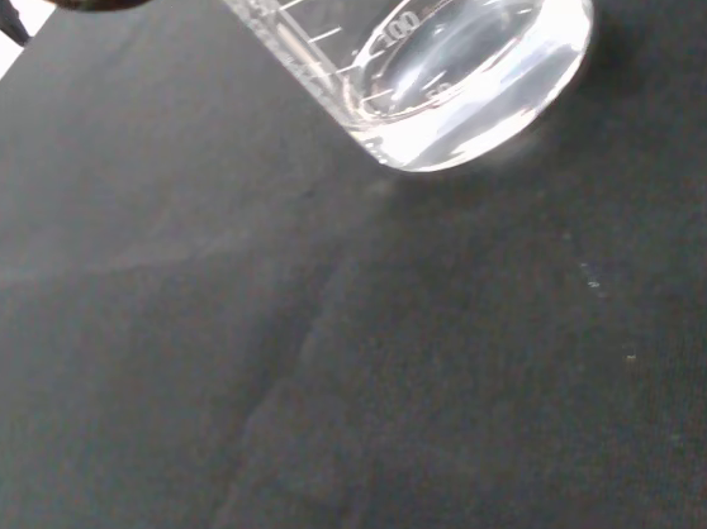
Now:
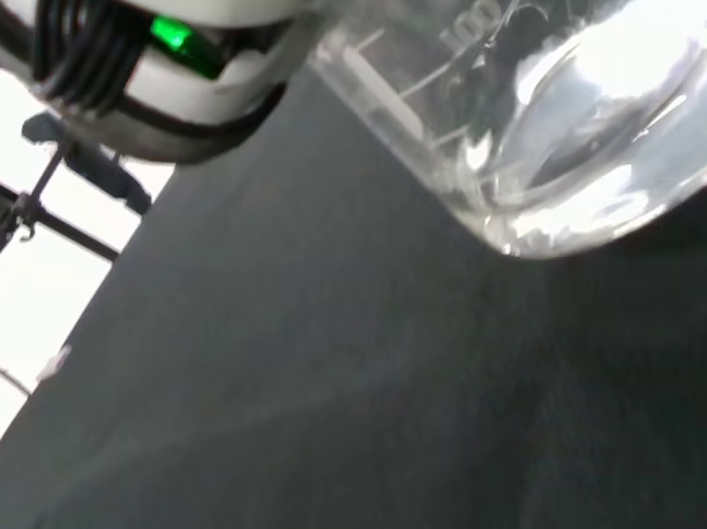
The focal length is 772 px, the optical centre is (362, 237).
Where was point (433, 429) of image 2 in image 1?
[257, 288]
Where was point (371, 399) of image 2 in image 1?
[217, 260]
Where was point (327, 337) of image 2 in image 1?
[190, 207]
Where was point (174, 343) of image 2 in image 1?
[52, 188]
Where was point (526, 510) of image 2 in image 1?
[305, 345]
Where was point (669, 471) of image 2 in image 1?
[390, 327]
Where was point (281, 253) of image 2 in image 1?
[159, 125]
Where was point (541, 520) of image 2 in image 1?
[312, 351]
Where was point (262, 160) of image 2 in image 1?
[151, 25]
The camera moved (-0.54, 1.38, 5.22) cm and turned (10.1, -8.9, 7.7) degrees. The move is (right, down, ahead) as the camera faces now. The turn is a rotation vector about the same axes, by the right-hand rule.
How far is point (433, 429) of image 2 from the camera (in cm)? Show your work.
In image 1: (257, 288)
Lens distortion: small
Corrected for the turn = (257, 288) rotated by (-10.1, 8.9, -7.7) degrees = (393, 433)
Shift in x = 393 - 433 = -40 px
Pixels from centre = 393 - 362 = 31 px
Depth = (focal length * move right - pixels from centre * move ahead) / shift = (772 * (-0.54) - 31 * 5.22) / (-40) = (-416.88 - 161.82) / (-40) = -578.7 / (-40) = 14.5 cm
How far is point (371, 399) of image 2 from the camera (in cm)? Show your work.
In image 1: (217, 260)
Lens distortion: small
Corrected for the turn = (217, 260) rotated by (-10.1, 8.9, -7.7) degrees = (350, 408)
Shift in x = 350 - 371 = -21 px
Pixels from centre = 350 - 362 = -12 px
Depth = (focal length * move right - pixels from centre * move ahead) / shift = (772 * (-0.54) - (-12) * 5.22) / (-21) = (-416.88 - (-62.64)) / (-21) = -354.24 / (-21) = 16.9 cm
